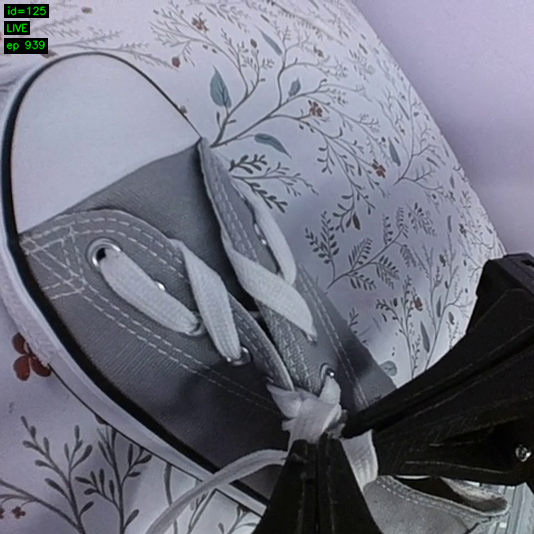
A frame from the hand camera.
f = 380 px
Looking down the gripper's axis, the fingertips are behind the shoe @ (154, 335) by sixteen millimetres.
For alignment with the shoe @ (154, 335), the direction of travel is left.
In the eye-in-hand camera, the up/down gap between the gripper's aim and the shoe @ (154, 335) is twenty-seven millimetres up.
